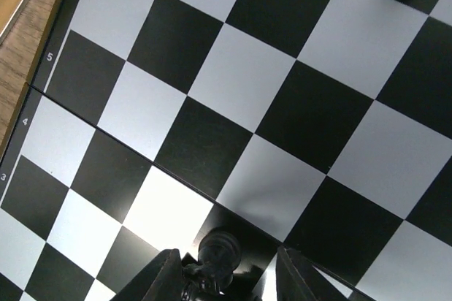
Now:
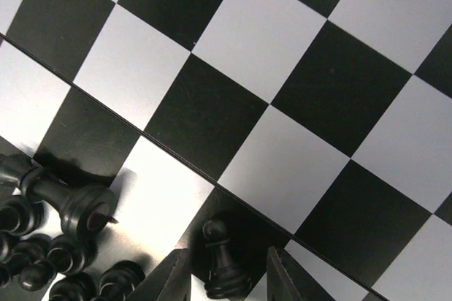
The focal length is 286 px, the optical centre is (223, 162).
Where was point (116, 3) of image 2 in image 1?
[254, 133]
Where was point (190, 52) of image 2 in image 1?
[326, 174]
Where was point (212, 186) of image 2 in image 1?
[351, 290]
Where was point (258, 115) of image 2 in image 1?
[393, 229]
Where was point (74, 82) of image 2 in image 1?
[216, 200]
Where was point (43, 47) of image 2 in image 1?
[187, 171]
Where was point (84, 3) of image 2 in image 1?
[224, 133]
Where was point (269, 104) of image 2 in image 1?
[404, 219]
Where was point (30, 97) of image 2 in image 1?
[176, 212]
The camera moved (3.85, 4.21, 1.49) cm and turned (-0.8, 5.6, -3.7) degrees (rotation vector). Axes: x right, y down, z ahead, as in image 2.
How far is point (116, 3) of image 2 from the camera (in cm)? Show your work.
Same point in image 1: (254, 133)
Lens distortion: small
Corrected for the turn = (254, 133) rotated by (0.8, -5.6, 3.7) degrees = (228, 130)
Parallax in y = 130 − 3 = 127 px
Pixels from centre = 130 − 162 = -32 px
Depth = (focal length × move down − pixels from centre × move ahead) / parallax = (286 × 4.21 − (-32) × 1.49) / 127 = (1204.06 − (-47.68)) / 127 = 1251.74 / 127 = 9.9 cm
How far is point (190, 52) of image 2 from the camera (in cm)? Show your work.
Same point in image 1: (326, 174)
Lens distortion: small
Corrected for the turn = (326, 174) rotated by (0.8, -5.6, 3.7) degrees = (295, 175)
Parallax in y = 175 − 52 = 123 px
Pixels from centre = 175 − 162 = 13 px
Depth = (focal length × move down − pixels from centre × move ahead) / parallax = (286 × 4.21 − 13 × 1.49) / 123 = (1204.06 − 19.37) / 123 = 1184.69 / 123 = 9.6 cm
